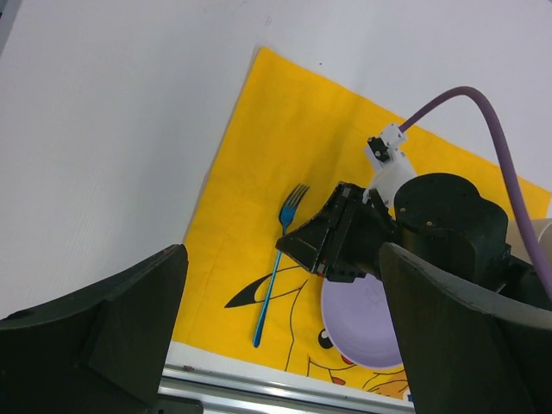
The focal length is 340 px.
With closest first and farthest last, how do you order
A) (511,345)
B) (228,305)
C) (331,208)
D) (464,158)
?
(511,345) < (331,208) < (228,305) < (464,158)

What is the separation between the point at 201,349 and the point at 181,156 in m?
0.240

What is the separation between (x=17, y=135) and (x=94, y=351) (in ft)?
1.277

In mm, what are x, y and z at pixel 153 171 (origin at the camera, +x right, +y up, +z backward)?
(-150, 43, -398)

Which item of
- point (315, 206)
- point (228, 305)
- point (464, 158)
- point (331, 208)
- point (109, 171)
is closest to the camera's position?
point (331, 208)

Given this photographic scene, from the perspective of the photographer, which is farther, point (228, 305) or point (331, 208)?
point (228, 305)

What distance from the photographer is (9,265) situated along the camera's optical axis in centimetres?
36.1

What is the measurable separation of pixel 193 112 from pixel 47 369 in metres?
0.381

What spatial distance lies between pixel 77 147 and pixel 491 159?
0.586 metres

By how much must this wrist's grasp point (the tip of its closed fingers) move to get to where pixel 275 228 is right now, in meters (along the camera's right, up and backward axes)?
(-0.007, -0.007, -0.289)

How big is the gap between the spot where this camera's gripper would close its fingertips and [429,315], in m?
0.067

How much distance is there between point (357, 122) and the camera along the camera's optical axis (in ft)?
1.532

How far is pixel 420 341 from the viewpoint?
0.346ft

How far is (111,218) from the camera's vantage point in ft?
1.271

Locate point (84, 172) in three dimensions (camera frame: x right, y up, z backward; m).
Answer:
(-0.222, 0.040, -0.379)

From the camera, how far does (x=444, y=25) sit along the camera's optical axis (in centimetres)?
50.6

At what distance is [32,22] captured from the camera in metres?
0.364

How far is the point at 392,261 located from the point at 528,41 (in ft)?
2.060

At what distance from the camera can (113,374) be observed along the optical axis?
3.42 inches

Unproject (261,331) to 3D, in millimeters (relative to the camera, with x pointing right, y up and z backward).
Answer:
(-24, -160, -434)

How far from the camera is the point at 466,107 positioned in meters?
0.517

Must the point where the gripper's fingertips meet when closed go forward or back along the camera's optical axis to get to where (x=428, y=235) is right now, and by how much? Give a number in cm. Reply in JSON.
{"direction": "forward", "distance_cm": 7.8}

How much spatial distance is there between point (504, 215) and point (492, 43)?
1.487 feet

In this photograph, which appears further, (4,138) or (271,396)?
(271,396)

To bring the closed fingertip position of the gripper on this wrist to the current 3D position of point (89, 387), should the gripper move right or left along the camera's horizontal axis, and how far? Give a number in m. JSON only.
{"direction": "left", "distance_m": 0.045}

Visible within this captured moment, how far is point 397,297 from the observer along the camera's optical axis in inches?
5.02

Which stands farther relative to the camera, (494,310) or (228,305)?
(228,305)
